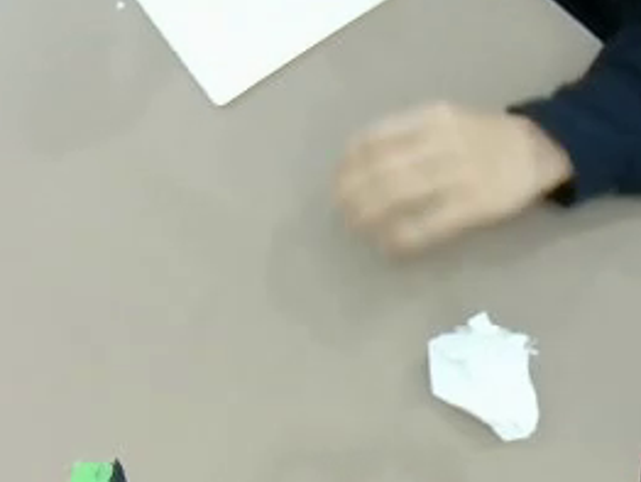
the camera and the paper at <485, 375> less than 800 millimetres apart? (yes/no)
Yes

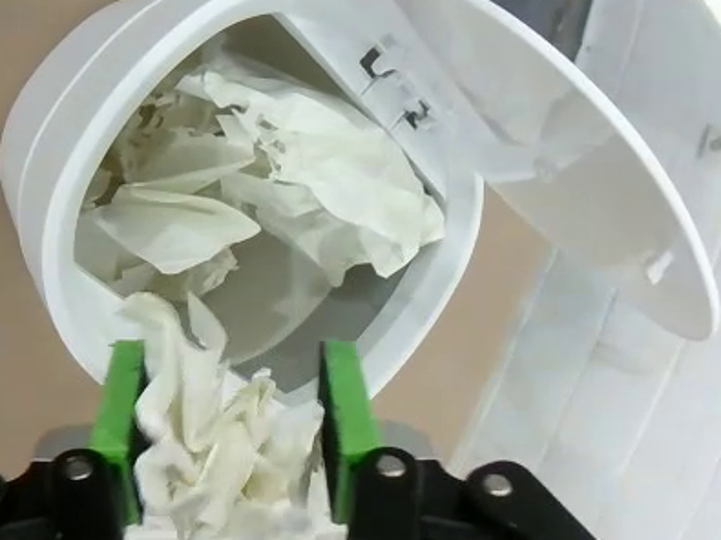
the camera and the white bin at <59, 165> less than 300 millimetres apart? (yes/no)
Yes

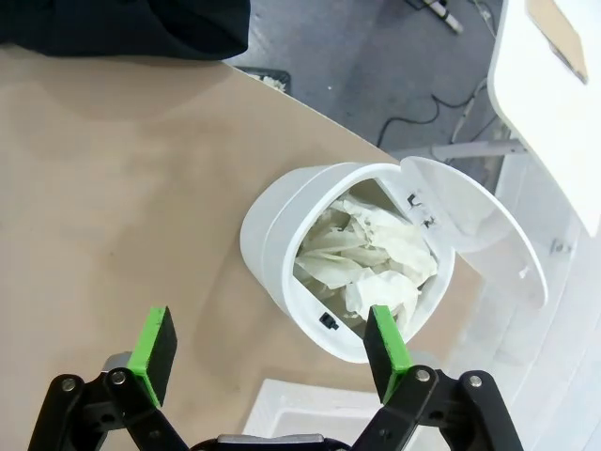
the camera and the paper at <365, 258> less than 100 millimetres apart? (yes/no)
No

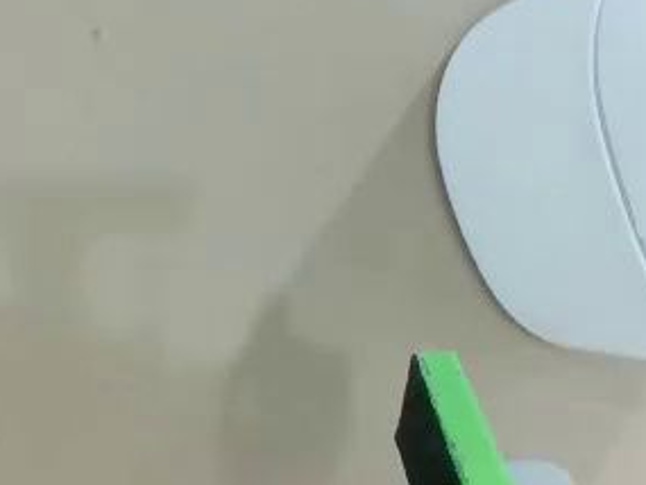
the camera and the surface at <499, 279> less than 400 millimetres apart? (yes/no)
Yes

